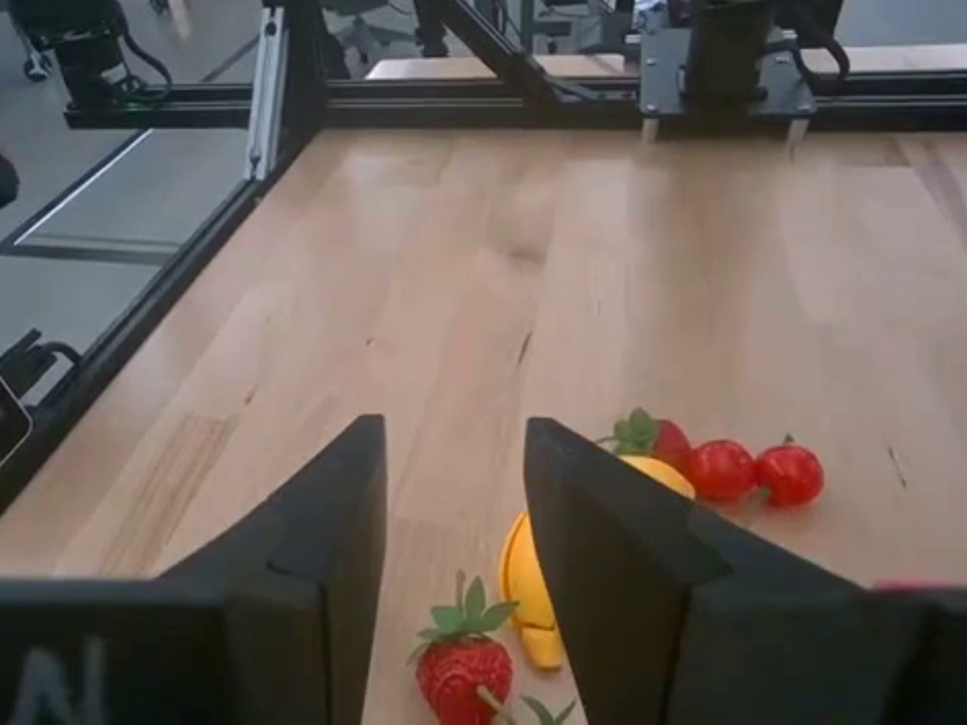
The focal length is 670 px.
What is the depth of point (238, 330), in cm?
42.1
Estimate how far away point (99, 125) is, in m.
0.711
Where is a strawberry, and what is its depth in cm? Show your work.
Location: (466, 670)
Opposite edges: (421, 646), (505, 651)
Size in pixels = √((505 − 421)² + (651 − 646)²) = 84 px
True size ≈ 2.9 cm
Distance from the camera = focal length × true size ÷ size in pixels = 670 × 2.9 ÷ 84 = 23.1 cm
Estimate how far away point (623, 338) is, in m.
0.370
